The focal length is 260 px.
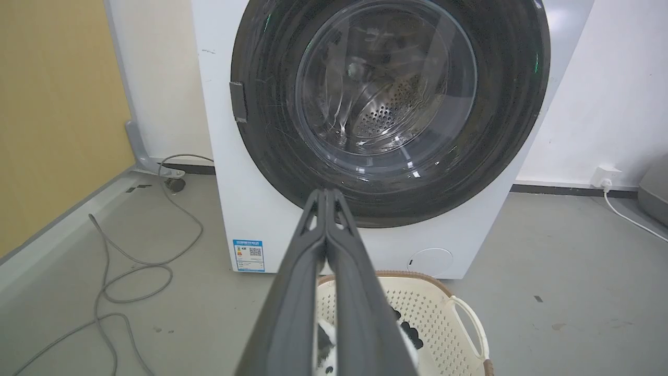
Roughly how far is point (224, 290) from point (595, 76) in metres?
1.470

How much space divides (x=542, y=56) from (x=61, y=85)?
3.692ft

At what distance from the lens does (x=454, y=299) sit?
19.17 inches

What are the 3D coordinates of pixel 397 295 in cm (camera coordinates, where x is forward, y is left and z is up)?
(55.5, -14.2, -24.6)

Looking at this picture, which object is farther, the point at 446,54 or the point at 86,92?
the point at 86,92

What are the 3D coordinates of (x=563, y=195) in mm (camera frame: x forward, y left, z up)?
(1181, -1106, -60)

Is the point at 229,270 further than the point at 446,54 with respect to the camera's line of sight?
Yes

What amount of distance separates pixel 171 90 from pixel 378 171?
0.864 m

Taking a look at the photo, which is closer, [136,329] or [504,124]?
[504,124]

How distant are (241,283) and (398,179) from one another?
0.484m

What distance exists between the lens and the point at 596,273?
0.768 meters

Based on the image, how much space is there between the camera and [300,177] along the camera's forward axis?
47.9cm

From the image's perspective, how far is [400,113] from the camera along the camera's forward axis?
0.506 meters

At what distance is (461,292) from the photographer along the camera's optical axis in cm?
68.8

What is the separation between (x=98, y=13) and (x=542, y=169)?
1.784 m

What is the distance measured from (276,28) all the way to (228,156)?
244 mm

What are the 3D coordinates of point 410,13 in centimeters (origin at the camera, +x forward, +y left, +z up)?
(39.1, -12.3, 26.3)

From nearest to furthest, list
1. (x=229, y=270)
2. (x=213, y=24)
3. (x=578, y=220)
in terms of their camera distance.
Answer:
1. (x=213, y=24)
2. (x=229, y=270)
3. (x=578, y=220)

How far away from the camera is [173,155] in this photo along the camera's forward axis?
1072mm

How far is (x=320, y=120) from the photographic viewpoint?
0.498m

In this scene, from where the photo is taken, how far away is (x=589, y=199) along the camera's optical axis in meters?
1.160

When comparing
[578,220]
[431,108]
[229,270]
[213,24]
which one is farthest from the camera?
[578,220]

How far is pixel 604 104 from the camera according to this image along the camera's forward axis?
96.8 centimetres
